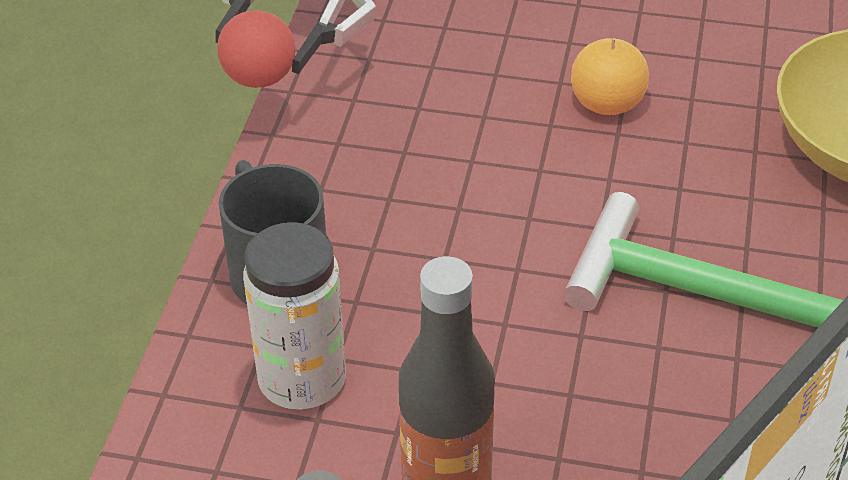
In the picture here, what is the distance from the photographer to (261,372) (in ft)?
3.591

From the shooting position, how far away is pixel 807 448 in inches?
24.02

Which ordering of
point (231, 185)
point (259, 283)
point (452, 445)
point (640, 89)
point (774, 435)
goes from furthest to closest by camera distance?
point (640, 89)
point (231, 185)
point (259, 283)
point (452, 445)
point (774, 435)

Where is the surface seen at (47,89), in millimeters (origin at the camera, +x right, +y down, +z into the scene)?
(-587, -235, 2393)

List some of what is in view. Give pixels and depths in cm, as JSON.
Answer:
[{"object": "hammer", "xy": [680, 272], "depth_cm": 117.2}]

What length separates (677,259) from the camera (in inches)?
46.33

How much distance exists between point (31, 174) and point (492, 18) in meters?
1.051

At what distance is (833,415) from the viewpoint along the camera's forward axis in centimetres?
61.8

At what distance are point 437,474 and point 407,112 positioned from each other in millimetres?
448

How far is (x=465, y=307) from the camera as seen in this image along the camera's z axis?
0.891 meters

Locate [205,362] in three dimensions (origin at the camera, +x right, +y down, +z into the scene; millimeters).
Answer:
(-163, 91, 1143)

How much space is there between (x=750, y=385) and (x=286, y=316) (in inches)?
13.68

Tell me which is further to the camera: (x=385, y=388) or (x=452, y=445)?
(x=385, y=388)

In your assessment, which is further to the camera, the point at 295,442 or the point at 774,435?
the point at 295,442

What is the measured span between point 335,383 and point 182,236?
1.101 metres

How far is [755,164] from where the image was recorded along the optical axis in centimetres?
128.8

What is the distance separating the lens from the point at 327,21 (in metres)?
1.287

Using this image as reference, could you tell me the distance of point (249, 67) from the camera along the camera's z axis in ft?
4.060
